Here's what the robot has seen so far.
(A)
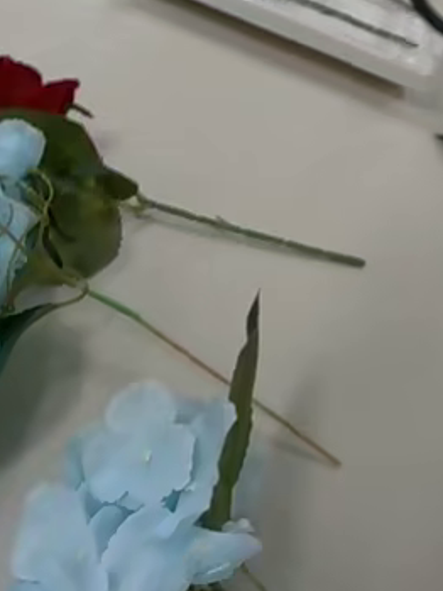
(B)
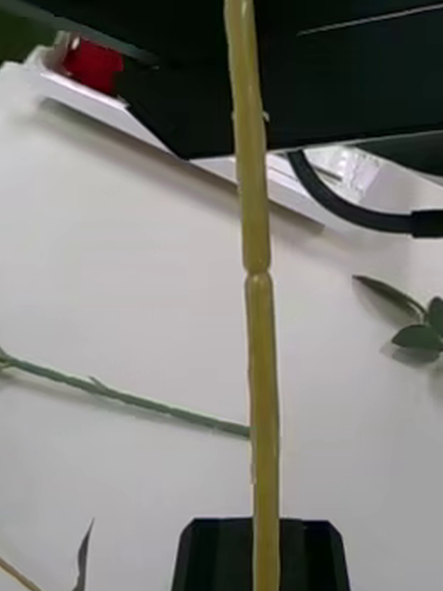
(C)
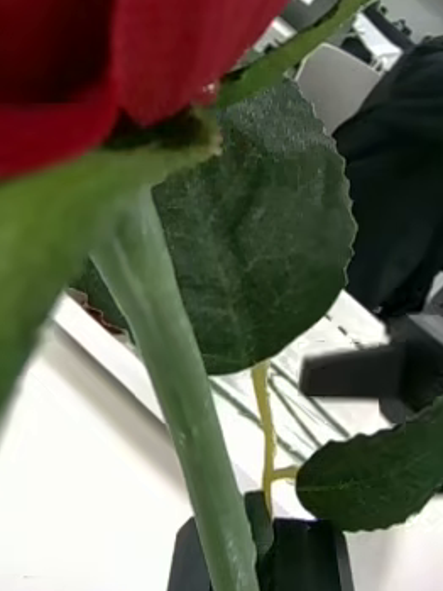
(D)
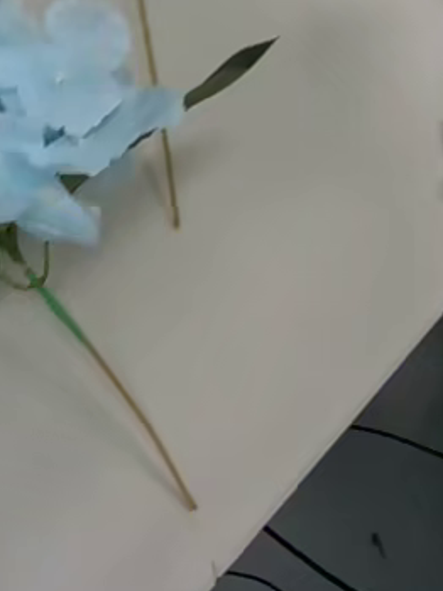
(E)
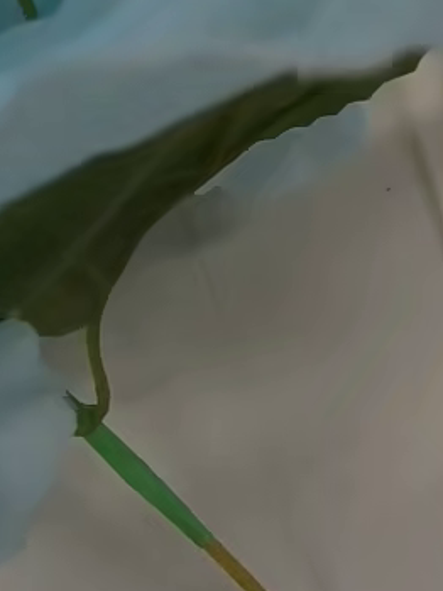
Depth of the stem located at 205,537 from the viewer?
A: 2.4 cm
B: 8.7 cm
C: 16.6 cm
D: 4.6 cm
C: 16.6 cm
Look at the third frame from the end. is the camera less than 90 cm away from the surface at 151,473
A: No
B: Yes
B: Yes
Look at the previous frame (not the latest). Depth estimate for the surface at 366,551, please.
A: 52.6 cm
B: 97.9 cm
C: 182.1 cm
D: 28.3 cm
C: 182.1 cm
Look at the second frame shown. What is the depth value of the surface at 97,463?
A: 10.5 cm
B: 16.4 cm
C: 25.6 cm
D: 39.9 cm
D: 39.9 cm
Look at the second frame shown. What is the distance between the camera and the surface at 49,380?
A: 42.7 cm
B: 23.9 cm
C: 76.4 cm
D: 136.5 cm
A: 42.7 cm
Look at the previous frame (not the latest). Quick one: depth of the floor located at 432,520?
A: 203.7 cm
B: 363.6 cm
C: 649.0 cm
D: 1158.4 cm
A: 203.7 cm
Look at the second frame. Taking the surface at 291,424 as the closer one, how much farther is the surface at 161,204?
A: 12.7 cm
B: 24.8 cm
A: 12.7 cm
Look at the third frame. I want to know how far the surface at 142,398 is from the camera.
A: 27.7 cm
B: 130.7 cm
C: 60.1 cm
C: 60.1 cm
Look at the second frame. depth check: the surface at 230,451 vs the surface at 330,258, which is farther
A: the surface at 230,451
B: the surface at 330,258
B: the surface at 330,258
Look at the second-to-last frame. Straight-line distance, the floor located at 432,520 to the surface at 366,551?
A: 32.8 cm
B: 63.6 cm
A: 32.8 cm
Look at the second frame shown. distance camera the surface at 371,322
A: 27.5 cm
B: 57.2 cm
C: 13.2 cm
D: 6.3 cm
B: 57.2 cm
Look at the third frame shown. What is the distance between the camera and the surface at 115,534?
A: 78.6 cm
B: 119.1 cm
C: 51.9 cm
C: 51.9 cm
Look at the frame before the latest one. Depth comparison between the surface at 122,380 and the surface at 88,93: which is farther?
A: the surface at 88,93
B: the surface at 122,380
B: the surface at 122,380
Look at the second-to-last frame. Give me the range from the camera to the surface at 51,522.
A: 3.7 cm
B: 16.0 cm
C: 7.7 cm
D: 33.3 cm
D: 33.3 cm
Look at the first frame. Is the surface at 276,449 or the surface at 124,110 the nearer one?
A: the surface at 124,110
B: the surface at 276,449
B: the surface at 276,449
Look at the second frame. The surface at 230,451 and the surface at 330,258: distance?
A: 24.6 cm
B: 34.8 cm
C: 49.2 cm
A: 24.6 cm
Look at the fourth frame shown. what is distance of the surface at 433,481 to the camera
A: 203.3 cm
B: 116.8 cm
A: 203.3 cm
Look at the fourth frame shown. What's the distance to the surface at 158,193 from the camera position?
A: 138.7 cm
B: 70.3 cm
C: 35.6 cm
C: 35.6 cm
